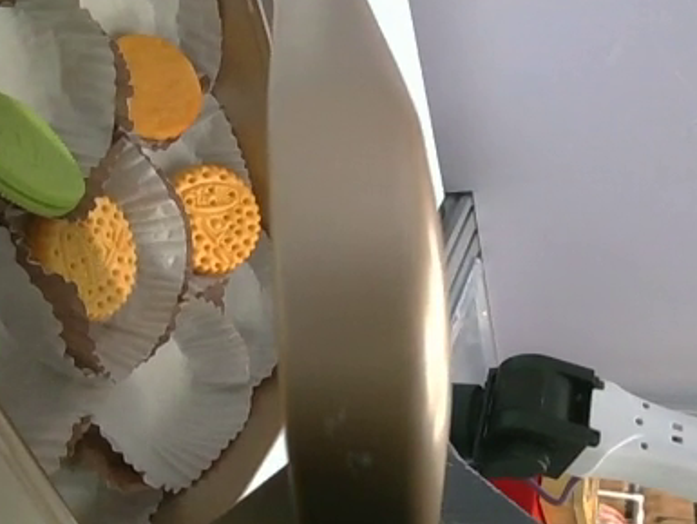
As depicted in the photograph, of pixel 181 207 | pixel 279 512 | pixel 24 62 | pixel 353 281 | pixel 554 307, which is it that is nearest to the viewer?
pixel 353 281

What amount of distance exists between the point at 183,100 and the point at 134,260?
2.63 inches

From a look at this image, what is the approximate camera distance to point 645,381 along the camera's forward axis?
0.870 metres

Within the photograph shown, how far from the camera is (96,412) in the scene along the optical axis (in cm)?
25.1

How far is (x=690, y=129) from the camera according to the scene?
68.3cm

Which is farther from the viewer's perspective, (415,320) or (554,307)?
(554,307)

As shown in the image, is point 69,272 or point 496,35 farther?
point 496,35

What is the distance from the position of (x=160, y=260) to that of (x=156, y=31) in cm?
9.1

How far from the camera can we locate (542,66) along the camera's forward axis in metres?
0.697

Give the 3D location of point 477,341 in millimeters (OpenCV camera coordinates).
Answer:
(149, 92, 807)

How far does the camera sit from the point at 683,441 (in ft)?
1.606

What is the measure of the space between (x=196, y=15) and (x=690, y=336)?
718 mm

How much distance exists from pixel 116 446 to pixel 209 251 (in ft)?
0.315

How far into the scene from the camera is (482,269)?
838 millimetres

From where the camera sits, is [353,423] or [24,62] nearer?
[353,423]

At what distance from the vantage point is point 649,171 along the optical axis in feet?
2.358

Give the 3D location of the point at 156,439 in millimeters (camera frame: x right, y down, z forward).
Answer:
(-75, 70, 276)

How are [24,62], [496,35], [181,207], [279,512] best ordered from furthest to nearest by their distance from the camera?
1. [496,35]
2. [181,207]
3. [24,62]
4. [279,512]

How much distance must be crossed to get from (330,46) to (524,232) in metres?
0.760

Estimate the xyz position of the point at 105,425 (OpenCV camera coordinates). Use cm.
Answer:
(-8.7, 5.9, 25.4)

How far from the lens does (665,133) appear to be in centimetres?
69.3

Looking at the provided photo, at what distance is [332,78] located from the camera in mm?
69
